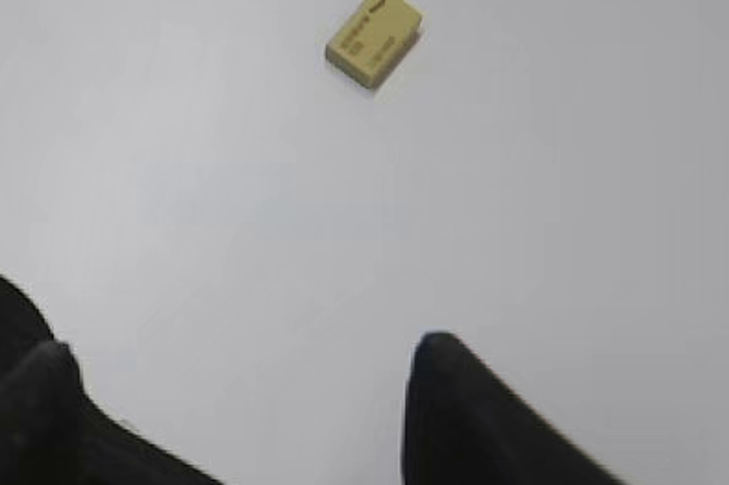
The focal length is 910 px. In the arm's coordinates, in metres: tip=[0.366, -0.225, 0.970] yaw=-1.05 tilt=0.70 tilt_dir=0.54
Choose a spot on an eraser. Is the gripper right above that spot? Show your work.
Eraser: at (380, 30)
Going straight down, the gripper lands at: (250, 449)
Offset right in the picture ≈ 0.050 m
Offset up in the picture ≈ 0.147 m
Picture right, in the arm's axes = (cos(yaw), sin(yaw)) = (cos(-1.05), sin(-1.05)) = (0.498, -0.867)
Picture up, in the arm's axes = (-sin(yaw), cos(yaw)) = (0.867, 0.498)
Move = offset right × picture right + offset up × picture up = 0.050 × (0.498, -0.867) + 0.147 × (0.867, 0.498) = (0.152, 0.030) m
Goal = tip + move = (0.366, -0.225) + (0.152, 0.030) = (0.518, -0.195) m
Distance to move = √(0.152² + 0.030²) = 0.155 m
Lined up (within 0.02 m)? 0.155 ≥ 0.02, so no
